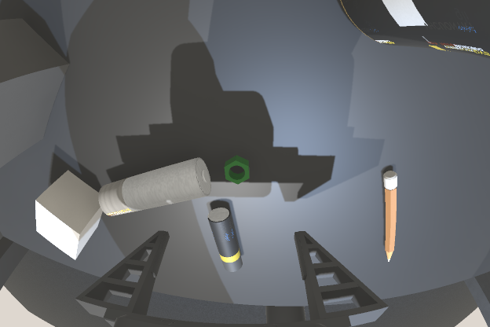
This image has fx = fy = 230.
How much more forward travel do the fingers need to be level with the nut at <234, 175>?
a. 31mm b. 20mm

b

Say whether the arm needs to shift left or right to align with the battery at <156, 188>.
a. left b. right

a

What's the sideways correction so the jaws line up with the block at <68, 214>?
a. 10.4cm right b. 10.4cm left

b

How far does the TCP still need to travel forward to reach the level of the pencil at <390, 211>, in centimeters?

1.2cm

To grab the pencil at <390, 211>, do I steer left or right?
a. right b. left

a

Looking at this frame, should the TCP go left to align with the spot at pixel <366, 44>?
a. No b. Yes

a

